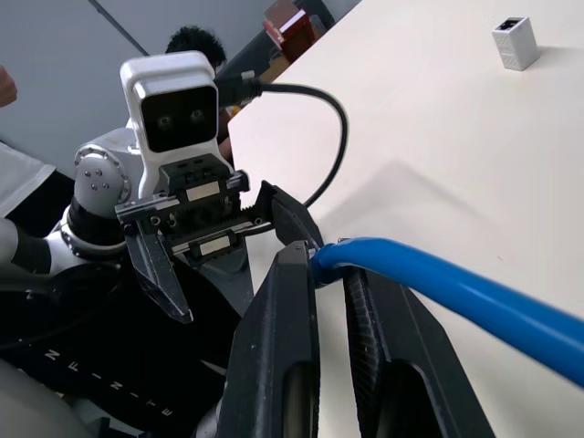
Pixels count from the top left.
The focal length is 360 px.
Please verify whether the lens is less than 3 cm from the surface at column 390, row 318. No.
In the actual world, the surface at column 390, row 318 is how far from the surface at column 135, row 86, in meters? 0.149 m.
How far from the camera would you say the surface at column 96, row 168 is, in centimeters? 26.9 cm.
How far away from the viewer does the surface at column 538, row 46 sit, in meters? 0.291 m.
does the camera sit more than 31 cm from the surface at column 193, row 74 No.
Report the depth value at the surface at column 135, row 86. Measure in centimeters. 16.0 cm.
